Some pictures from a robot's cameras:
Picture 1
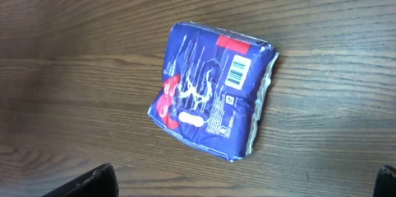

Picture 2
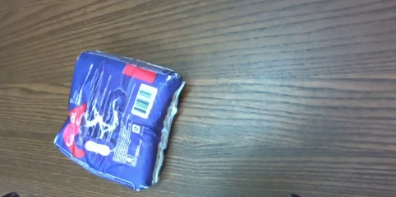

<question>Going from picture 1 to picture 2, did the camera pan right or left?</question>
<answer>right</answer>
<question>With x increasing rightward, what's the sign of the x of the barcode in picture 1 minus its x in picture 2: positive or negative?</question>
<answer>positive</answer>
